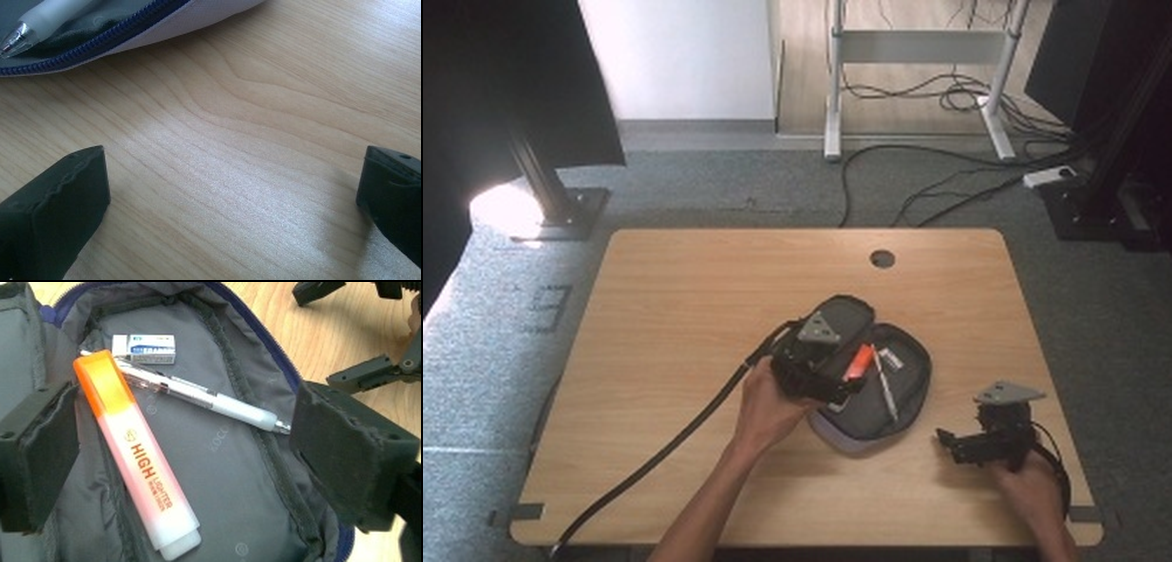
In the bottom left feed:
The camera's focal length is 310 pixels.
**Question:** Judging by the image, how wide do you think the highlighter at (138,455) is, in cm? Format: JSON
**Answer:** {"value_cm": 2.4}

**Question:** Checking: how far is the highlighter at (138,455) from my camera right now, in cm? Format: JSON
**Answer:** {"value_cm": 16.5}

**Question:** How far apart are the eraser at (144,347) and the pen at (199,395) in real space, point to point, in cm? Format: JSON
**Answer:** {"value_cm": 5.2}

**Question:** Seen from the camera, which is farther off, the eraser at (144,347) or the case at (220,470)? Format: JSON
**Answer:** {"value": "eraser"}

